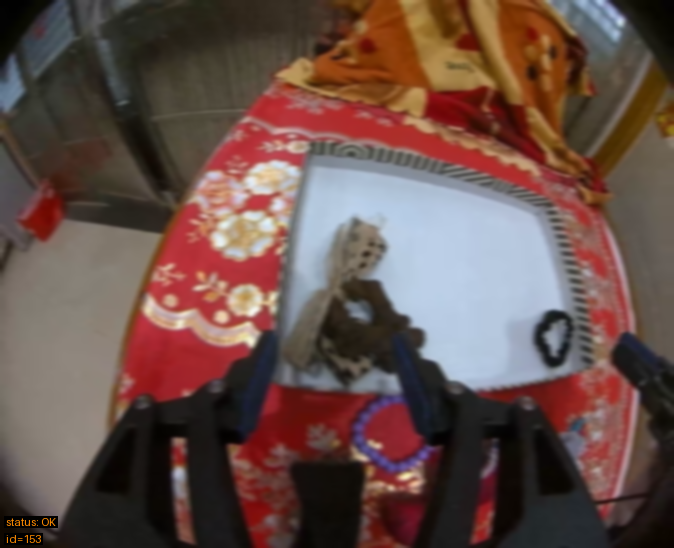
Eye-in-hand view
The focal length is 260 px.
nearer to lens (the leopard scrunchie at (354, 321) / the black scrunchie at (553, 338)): the leopard scrunchie
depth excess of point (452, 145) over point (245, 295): 12.0cm
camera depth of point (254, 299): 20.6cm
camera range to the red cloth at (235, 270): 21.5cm
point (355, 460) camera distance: 16.0cm
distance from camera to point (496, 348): 20.2cm
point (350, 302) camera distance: 19.8cm
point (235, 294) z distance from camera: 20.6cm
